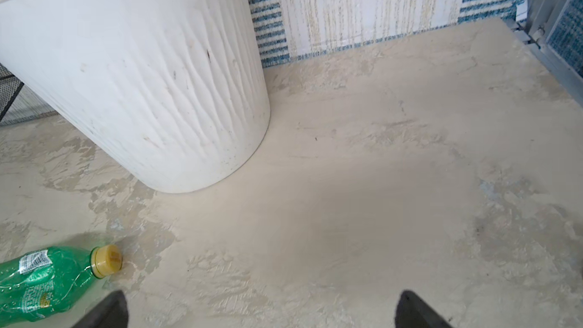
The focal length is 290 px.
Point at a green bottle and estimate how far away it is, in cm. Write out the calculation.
Location: (32, 287)
Edges: (26, 253), (48, 316)
Span in pixels = sqrt((48 - 26)^2 + (316 - 253)^2) = 67 px
Real span: about 6.7 cm
Depth = focal length * real span / span in pixels = 290 * 6.7 / 67 = 29.0 cm
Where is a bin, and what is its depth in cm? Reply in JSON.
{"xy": [132, 76], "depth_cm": 22.6}
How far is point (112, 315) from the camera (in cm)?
8.6
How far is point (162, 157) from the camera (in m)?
0.304
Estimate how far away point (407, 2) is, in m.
0.415
